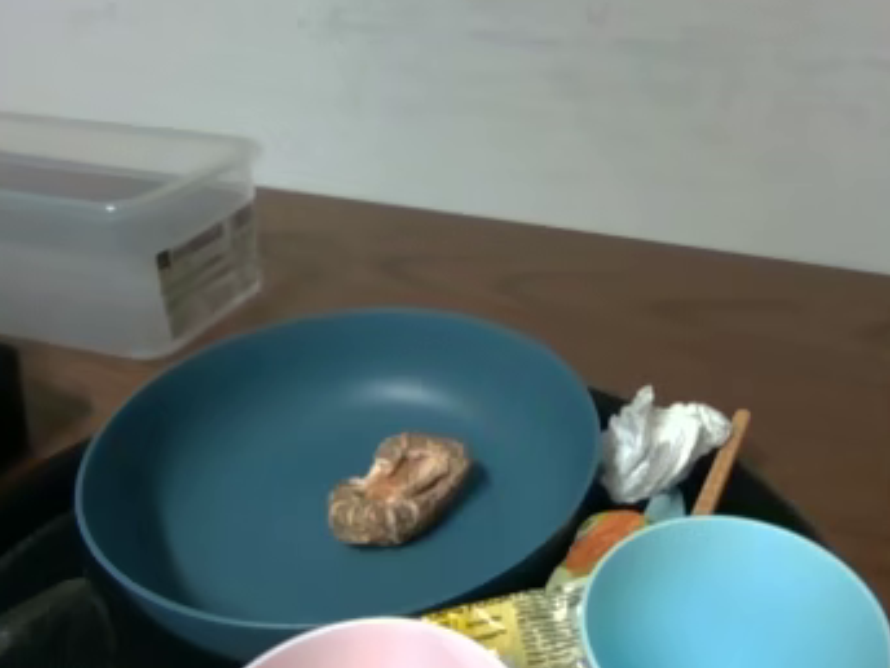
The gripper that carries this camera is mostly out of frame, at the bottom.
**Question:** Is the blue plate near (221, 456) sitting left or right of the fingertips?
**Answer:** I'm going with left.

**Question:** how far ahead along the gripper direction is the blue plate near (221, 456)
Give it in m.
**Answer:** It's 0.250 metres.

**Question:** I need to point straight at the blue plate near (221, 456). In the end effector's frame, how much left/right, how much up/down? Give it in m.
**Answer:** The gripper should go 0.145 metres left and 0.134 metres down.

